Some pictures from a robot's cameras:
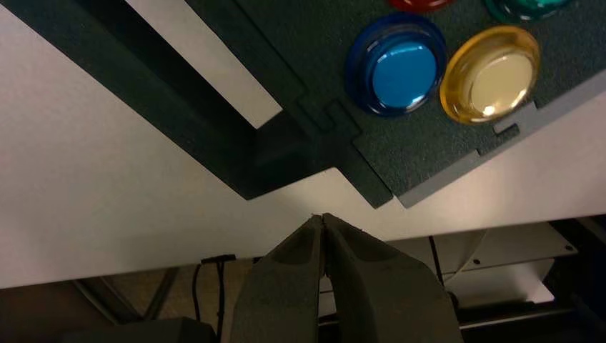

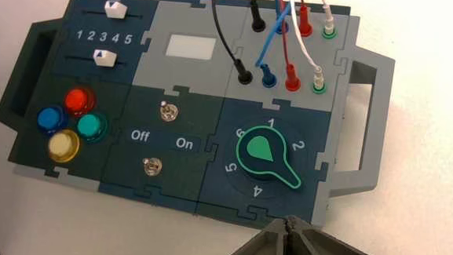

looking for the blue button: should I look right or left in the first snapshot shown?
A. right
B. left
A

